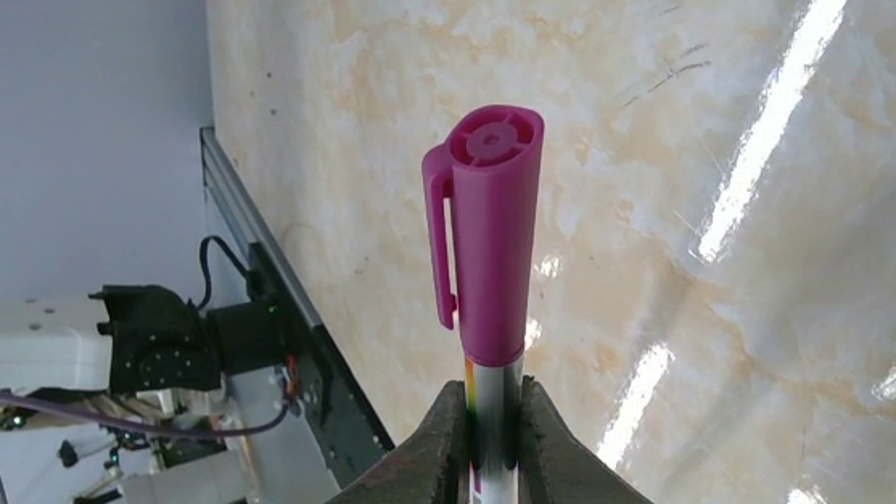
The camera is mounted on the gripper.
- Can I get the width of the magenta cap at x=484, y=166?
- Looks like 0.5in.
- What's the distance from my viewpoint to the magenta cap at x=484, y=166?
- Approximately 2.9in.
